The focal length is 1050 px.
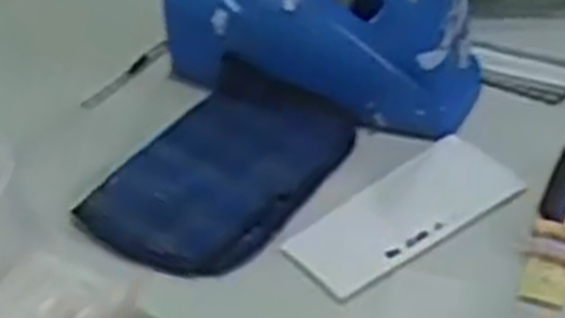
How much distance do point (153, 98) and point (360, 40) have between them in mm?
193

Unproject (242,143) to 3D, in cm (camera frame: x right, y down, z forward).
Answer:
(-2.5, -1.0, 67.7)

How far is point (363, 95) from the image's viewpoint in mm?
689

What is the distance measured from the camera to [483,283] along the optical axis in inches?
23.29

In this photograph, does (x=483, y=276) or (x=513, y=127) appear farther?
(x=513, y=127)

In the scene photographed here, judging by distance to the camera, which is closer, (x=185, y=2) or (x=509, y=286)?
(x=509, y=286)

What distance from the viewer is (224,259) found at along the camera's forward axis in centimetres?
61.6

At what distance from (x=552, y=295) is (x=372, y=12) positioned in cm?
21.7

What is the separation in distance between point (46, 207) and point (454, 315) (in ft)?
0.789

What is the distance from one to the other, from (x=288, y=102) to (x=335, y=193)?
0.267 feet

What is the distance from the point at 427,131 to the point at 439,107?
1.9 centimetres

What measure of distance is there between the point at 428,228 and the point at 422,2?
0.142 meters

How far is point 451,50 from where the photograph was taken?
670mm

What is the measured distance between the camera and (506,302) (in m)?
0.581

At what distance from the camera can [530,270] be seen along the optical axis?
1.930 ft

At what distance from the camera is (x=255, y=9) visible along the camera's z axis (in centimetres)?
67.5

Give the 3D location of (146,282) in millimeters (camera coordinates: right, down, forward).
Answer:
(-78, 71, 602)

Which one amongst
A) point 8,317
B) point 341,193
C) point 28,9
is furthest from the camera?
point 28,9

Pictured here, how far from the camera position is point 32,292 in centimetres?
50.5

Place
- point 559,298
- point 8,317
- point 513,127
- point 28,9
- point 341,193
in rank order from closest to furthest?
1. point 8,317
2. point 559,298
3. point 341,193
4. point 513,127
5. point 28,9

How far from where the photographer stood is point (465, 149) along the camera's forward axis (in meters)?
0.678

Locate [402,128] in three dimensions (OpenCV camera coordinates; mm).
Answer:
(80, -20, 698)

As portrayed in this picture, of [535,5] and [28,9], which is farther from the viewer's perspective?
[28,9]
